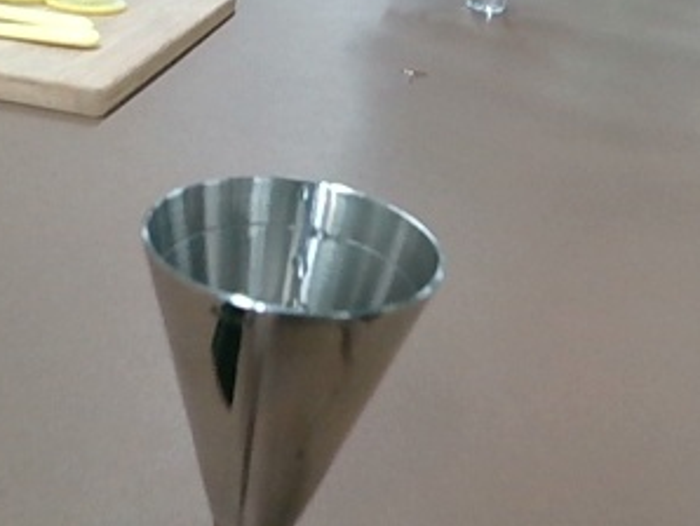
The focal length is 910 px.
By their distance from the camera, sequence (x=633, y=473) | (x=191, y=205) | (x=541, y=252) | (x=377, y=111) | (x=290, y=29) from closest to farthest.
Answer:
(x=191, y=205) → (x=633, y=473) → (x=541, y=252) → (x=377, y=111) → (x=290, y=29)

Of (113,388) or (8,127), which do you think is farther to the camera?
(8,127)

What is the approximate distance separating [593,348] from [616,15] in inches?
34.32

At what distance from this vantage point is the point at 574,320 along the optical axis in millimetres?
379

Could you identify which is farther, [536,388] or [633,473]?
[536,388]

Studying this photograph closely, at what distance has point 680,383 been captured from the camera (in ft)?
1.135

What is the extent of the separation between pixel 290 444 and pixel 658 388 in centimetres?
23.6

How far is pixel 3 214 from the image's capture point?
0.389 metres

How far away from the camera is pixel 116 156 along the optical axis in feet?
1.529

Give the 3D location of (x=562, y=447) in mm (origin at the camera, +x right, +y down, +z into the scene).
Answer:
(70, 61, 299)

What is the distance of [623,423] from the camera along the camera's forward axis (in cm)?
31.6

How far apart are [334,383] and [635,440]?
0.669ft

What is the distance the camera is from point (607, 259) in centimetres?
44.3

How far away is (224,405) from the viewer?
0.138m

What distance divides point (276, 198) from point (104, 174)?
0.990ft

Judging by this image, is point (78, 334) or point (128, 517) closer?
point (128, 517)

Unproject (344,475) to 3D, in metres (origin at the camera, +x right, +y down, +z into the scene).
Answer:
(-0.001, 0.063, 0.271)

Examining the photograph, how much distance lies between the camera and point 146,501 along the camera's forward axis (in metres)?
0.251

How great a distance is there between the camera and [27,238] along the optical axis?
1.223 ft

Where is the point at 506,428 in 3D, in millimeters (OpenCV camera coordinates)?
(52, 55, 305)

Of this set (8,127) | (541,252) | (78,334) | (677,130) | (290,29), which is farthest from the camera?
(290,29)

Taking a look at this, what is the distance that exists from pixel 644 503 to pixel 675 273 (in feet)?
0.609

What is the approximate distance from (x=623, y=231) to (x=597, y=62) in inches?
16.71
